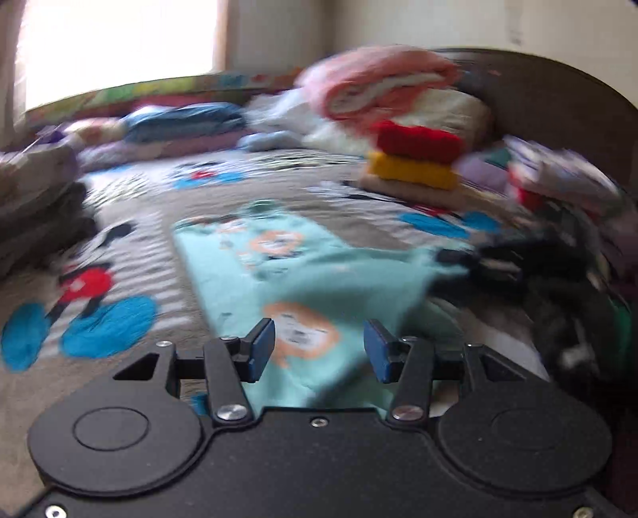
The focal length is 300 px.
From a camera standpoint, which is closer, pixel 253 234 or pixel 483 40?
pixel 253 234

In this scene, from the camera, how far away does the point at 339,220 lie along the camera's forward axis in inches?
18.19

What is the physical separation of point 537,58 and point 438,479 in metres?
1.34

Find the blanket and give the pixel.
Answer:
(132, 255)

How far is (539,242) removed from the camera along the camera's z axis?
0.23 metres

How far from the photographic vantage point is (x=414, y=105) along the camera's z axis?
91.4 centimetres

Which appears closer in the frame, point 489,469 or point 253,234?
point 489,469

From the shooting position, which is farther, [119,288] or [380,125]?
[380,125]

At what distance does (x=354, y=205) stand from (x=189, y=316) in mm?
366

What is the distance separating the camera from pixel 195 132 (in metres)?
1.13

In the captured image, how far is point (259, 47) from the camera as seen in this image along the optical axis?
1491 mm

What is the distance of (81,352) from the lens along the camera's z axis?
182mm

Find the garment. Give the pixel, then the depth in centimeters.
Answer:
(303, 275), 26.2 centimeters

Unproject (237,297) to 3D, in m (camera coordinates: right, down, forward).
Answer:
(-0.072, 0.036, 0.249)

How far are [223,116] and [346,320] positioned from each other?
127.1 cm

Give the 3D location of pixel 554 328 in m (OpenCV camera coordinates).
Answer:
(0.216, 0.066, 0.205)

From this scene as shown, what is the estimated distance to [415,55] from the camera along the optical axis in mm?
897

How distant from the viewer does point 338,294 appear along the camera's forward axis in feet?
0.80

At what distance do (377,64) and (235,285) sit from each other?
99.2cm
